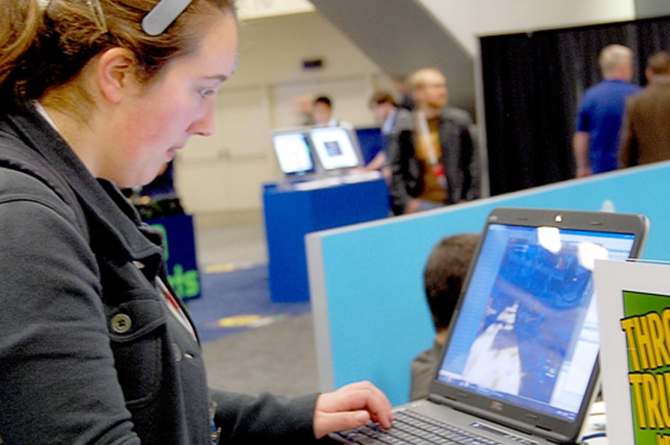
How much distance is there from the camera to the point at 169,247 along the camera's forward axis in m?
7.42

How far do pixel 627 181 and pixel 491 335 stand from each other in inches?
73.5

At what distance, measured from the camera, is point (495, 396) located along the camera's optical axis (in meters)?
1.40

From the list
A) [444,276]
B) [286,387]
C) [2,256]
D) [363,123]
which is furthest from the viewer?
[363,123]

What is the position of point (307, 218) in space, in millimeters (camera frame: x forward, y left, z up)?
(7341, 189, 30)

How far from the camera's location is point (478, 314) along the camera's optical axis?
4.95 ft

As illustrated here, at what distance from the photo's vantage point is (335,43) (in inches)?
543

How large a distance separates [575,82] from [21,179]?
6463 millimetres

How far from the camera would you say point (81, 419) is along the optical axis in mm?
902

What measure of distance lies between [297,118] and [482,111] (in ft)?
23.9

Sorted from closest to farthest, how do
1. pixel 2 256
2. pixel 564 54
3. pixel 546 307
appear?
pixel 2 256, pixel 546 307, pixel 564 54

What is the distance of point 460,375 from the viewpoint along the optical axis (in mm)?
1493

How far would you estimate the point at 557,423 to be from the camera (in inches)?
50.1

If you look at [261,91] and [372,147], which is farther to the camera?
[261,91]

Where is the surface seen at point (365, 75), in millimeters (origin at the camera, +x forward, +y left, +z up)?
(13751, -399, 1904)

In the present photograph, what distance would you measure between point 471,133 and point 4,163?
5.52 metres

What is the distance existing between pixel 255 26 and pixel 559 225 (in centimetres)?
1281

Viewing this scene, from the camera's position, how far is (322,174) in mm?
8467

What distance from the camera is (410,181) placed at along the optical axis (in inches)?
255

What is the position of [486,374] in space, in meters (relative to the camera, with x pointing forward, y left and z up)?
(1.44, -0.21, -0.21)

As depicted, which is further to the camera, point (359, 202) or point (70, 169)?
point (359, 202)

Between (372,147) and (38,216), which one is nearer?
(38,216)

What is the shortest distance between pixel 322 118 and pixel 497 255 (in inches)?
325
